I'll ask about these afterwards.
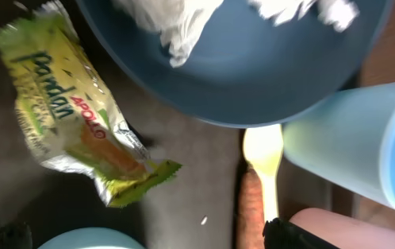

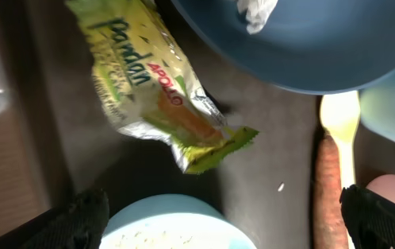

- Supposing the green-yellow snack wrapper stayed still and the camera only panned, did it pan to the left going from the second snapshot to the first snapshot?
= no
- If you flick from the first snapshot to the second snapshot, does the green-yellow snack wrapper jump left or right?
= right
